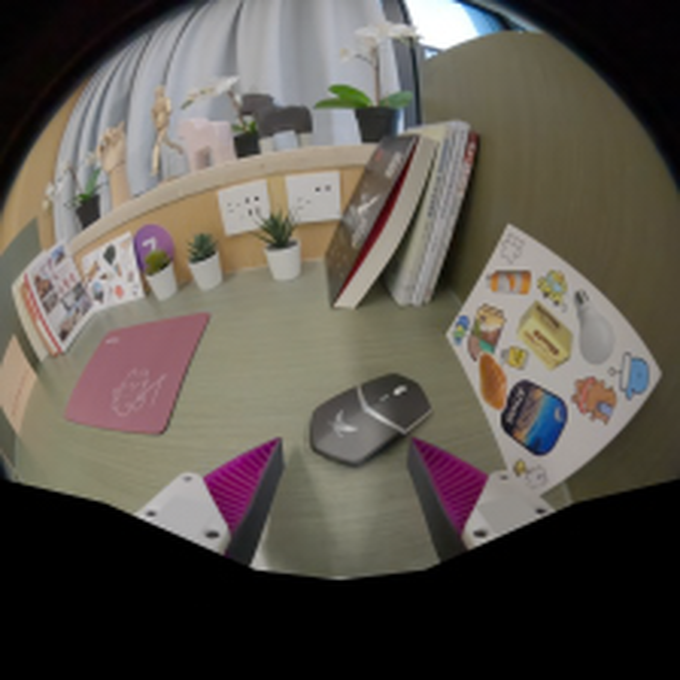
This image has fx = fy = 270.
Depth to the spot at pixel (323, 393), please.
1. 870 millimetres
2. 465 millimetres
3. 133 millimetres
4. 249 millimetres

4.

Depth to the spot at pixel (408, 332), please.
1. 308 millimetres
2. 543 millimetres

1.

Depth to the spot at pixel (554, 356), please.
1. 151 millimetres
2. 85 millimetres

1.

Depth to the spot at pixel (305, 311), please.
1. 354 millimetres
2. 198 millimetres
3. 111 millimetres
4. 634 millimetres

1.

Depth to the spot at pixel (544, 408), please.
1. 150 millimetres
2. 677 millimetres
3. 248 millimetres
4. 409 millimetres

1.

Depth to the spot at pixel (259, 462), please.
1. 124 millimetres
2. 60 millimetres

1.

